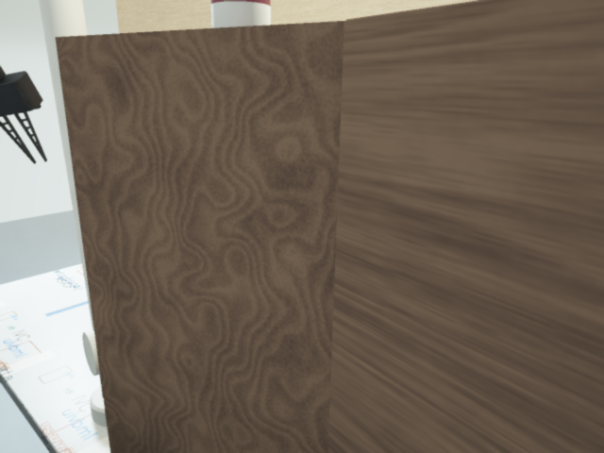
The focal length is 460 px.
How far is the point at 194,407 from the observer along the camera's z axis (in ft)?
1.41

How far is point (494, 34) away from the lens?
0.20 m

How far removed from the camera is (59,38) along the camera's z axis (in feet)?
1.29

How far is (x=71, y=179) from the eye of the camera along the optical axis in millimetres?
666

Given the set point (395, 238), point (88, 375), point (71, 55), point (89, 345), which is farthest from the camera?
point (88, 375)

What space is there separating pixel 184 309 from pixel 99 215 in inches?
4.77

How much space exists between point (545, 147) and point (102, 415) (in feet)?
2.50

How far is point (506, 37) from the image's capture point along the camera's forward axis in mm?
191

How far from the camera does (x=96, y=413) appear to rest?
735 millimetres

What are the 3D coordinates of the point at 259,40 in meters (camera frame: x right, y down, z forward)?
(-0.028, -0.122, 0.301)

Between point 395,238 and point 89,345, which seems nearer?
point 395,238

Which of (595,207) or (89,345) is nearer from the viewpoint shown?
(595,207)

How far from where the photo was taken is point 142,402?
47.0cm

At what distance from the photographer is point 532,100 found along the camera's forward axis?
0.613 ft

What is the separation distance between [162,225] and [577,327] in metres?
0.31

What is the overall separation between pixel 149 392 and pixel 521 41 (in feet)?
1.43

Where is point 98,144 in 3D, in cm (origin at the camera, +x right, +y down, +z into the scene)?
(-17.8, -7.2, 40.3)

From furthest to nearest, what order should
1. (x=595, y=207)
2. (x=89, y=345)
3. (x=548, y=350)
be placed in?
(x=89, y=345) → (x=548, y=350) → (x=595, y=207)

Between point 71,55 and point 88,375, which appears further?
point 88,375

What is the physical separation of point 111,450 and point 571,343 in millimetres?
510

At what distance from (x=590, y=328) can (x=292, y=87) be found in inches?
8.35

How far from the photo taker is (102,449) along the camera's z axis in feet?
2.28

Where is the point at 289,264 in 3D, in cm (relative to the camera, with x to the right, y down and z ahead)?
(-0.9, 2.8, 33.5)
